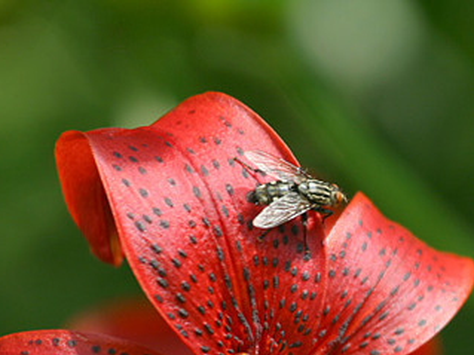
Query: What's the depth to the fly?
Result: The camera is 202 mm from the fly.
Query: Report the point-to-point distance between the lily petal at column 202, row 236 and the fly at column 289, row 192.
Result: I get 12 mm.
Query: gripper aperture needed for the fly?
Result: About 8 mm.
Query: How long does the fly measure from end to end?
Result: It comes to about 13 mm.
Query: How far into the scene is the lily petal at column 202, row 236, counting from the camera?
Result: The lily petal at column 202, row 236 sits about 201 mm away.
